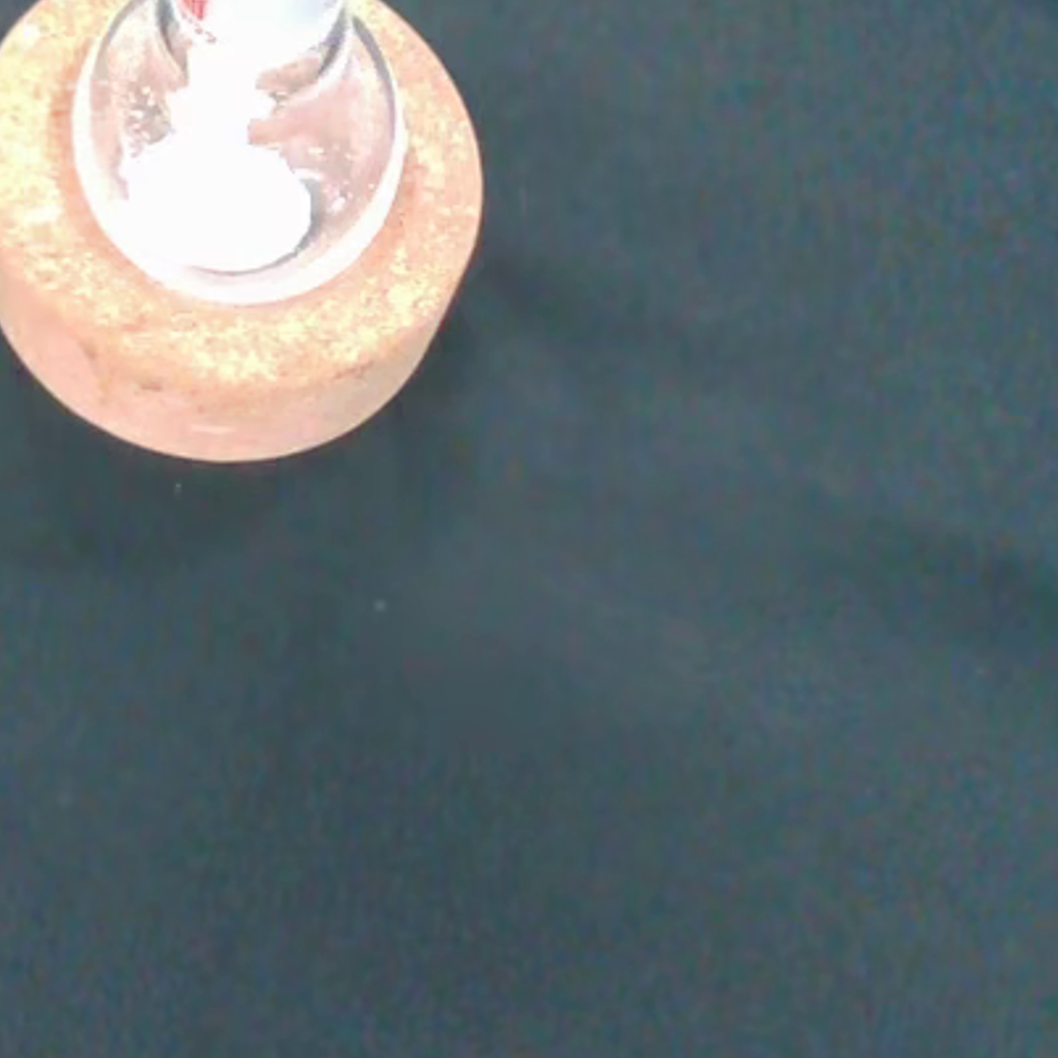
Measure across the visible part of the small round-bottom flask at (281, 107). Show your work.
Actual span ~ 4.8 cm
Endpoints: (75, 107), (398, 107)
Apparent span = 398 - 75 = 323 px
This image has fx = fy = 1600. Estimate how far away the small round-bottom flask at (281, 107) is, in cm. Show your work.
Depth = focal length * actual span / apparent span = 1600 * 4.8 / 323 = 23.8 cm
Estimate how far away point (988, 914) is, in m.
0.259
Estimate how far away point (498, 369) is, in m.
0.275
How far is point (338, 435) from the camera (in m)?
0.264
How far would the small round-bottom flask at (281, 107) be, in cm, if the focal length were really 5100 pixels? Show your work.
Depth = focal length * actual span / apparent span = 5100 * 4.8 / 323 = 75.8 cm
